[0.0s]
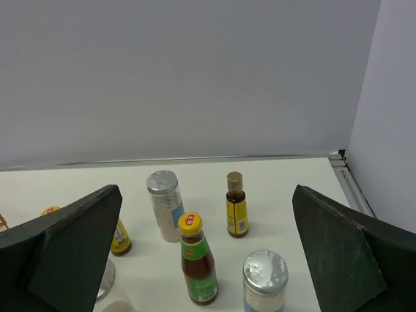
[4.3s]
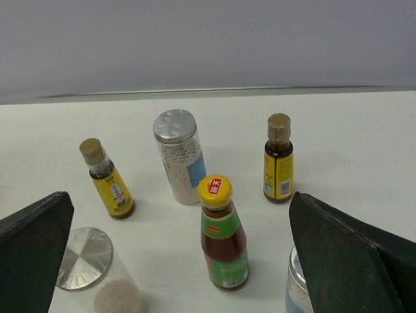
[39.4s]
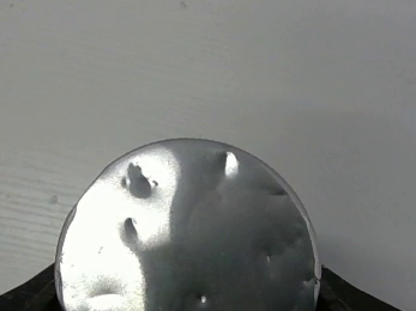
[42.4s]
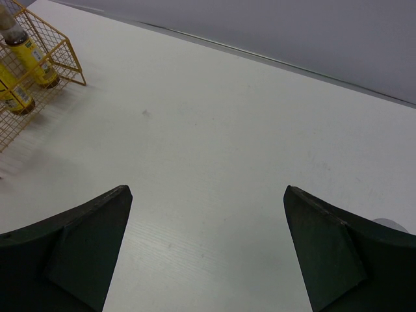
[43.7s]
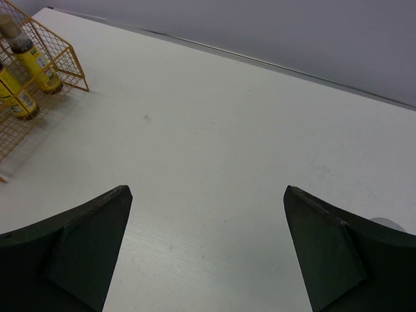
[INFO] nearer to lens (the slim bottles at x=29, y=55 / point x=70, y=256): point x=70, y=256
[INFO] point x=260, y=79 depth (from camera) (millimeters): 616
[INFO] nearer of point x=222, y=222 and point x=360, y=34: point x=222, y=222
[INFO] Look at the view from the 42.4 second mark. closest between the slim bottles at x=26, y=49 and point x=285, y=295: point x=285, y=295
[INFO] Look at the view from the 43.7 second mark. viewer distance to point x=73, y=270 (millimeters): 88
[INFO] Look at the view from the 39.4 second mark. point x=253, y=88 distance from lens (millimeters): 263
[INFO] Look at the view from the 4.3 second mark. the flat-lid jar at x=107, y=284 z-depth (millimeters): 363
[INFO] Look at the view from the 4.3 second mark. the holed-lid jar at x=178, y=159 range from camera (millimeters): 494
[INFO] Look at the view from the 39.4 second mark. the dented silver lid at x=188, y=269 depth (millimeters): 95
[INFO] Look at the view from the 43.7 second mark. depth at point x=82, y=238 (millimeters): 94
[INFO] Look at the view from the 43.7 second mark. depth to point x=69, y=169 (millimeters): 468
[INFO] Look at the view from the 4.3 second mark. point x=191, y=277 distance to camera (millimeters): 492
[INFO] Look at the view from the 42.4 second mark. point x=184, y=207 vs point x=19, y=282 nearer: point x=19, y=282
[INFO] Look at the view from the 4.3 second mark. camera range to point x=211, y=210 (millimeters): 360
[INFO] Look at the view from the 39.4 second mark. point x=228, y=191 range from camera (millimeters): 99
